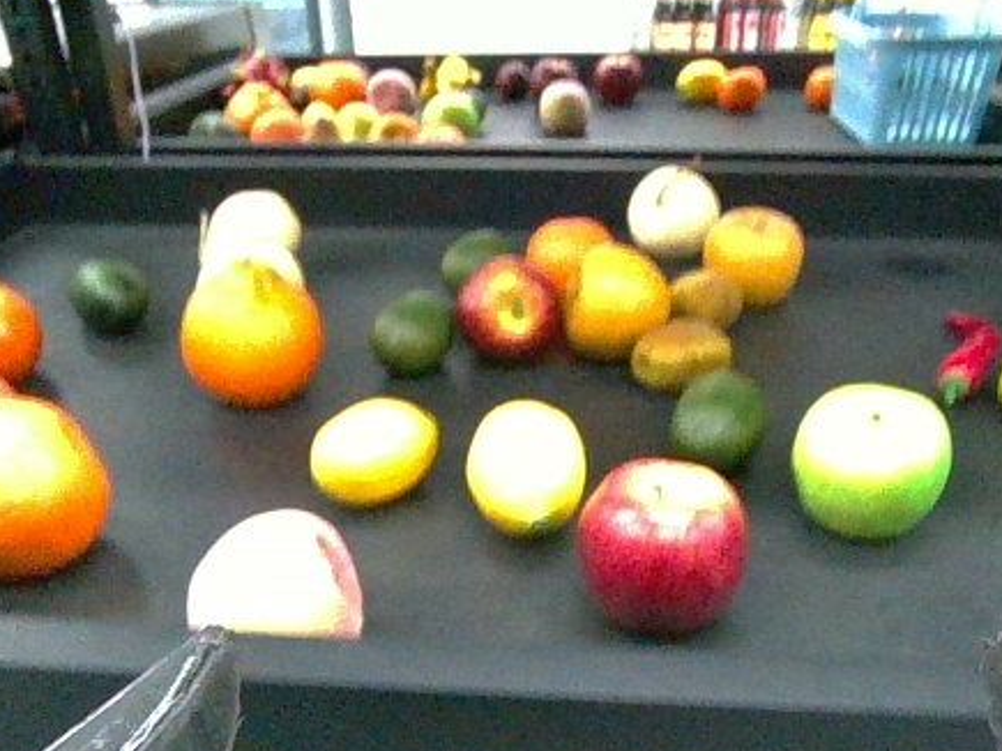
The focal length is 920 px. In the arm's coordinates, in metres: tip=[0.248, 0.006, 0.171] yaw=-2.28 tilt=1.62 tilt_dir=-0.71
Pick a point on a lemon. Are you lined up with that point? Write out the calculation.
Lemon: pixel (526, 468)
Where the gripper would land, going straight down: below the image
Gap right in the image: about -0.016 m
Gap up in the image: about 0.366 m
Image right, in the arm's axes = (cos(yaw), sin(yaw)) = (cos(-2.28), sin(-2.28)) = (-0.651, -0.759)
Image up, in the arm's axes = (-sin(yaw), cos(yaw)) = (0.759, -0.651)
Move = gap right * image right + gap up * image up = -0.016 * (-0.651, -0.759) + 0.366 * (0.759, -0.651) = (0.288, -0.226) m
Target = tip + move = (0.248, 0.006) + (0.288, -0.226) = (0.536, -0.220) m
Length of the move = sqrt(0.288^2 + (-0.226)^2) = 0.366 m
Lined up (within 0.02 m)? 0.366 >= 0.02, so no
